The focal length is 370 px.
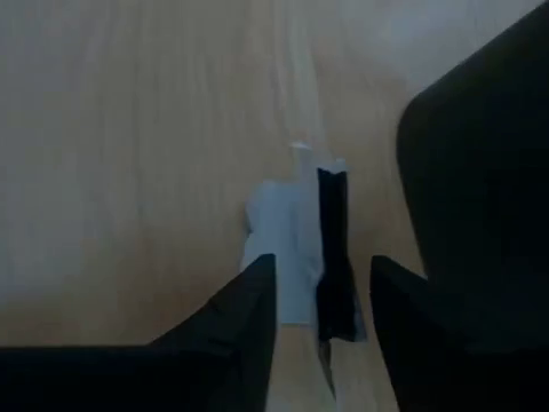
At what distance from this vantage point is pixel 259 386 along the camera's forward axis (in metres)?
0.076

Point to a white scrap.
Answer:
[287, 234]

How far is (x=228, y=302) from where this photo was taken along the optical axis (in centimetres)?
7.2

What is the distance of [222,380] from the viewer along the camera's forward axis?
5.1 centimetres

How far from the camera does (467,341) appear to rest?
56mm

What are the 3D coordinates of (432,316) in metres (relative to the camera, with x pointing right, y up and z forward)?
(0.029, -0.020, 0.064)

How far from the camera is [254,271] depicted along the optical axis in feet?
0.291

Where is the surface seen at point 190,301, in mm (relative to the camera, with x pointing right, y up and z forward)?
(-32, -37, 140)

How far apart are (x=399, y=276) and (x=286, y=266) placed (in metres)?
0.050

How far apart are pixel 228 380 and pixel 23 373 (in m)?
0.028

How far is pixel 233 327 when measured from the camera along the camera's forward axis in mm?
62

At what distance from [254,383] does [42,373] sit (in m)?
0.046

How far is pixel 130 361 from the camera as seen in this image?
0.034 meters

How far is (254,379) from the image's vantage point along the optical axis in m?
0.071
